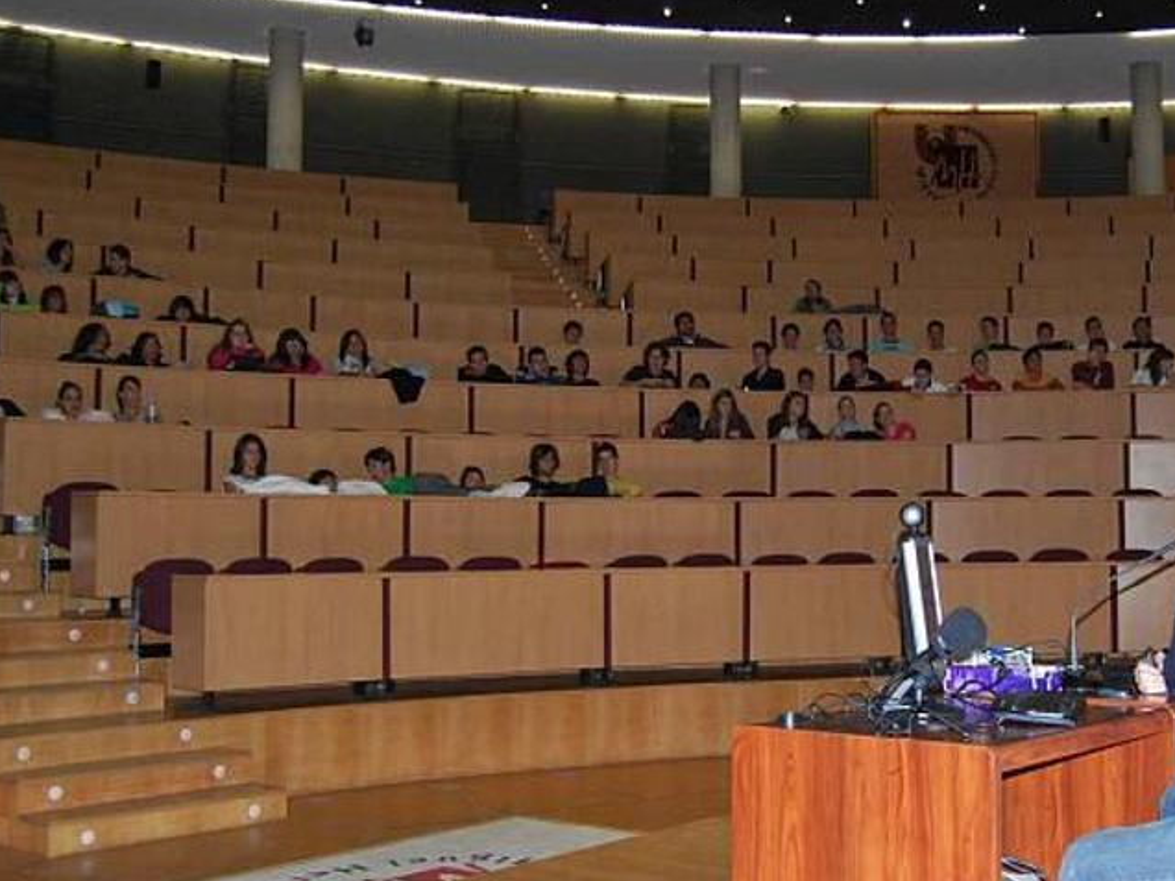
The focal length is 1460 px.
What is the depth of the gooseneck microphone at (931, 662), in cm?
268.6
